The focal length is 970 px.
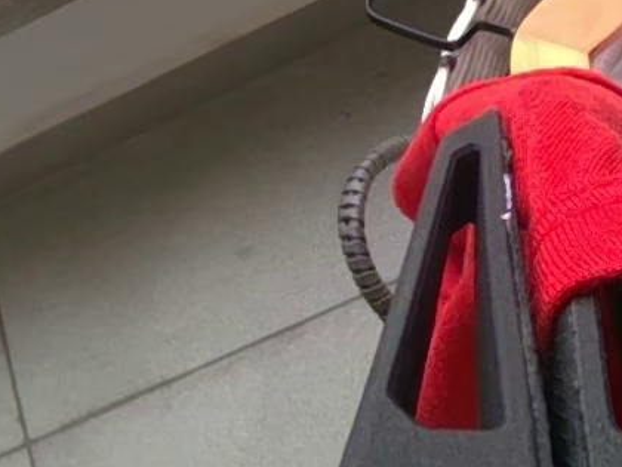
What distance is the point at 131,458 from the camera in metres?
0.896

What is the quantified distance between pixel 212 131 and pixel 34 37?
217 millimetres

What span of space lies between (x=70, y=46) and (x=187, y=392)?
0.317 m

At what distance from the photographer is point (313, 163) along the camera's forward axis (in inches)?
35.18

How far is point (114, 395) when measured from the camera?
916 mm

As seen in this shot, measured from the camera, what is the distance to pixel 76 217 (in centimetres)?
97.0

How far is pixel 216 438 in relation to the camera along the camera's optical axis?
0.871 meters

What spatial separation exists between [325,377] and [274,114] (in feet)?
0.821

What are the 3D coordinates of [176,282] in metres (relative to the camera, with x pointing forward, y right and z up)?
(0.918, -0.121, -0.043)

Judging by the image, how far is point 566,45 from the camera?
0.484 meters

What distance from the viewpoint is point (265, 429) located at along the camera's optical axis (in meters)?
0.857

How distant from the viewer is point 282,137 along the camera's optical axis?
0.911 m

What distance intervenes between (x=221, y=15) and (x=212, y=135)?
5.91 inches

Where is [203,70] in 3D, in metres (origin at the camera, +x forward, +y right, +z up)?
(0.893, -0.096, 0.150)

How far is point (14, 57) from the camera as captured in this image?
2.557 ft

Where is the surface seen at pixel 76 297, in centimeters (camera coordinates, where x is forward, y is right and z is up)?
(95.1, -21.8, -5.8)
